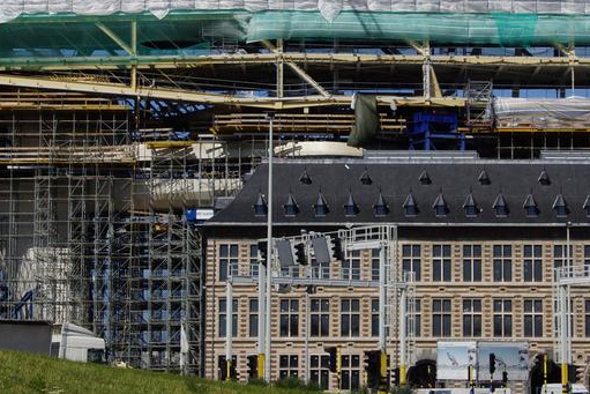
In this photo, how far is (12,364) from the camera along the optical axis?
37858 mm

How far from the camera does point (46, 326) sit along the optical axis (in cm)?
5649

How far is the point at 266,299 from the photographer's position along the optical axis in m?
69.1

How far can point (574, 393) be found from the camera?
7312 centimetres

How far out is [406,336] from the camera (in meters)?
78.1

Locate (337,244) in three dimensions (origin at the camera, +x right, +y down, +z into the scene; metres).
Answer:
(1.61, 1.78, 64.25)

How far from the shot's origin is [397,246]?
76926 mm

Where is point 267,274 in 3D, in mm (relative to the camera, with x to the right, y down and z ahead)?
(-1076, 3027, 67327)

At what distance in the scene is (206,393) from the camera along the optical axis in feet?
134

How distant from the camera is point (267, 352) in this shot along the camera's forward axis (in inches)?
2578

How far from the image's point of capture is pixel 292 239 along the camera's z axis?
224 ft
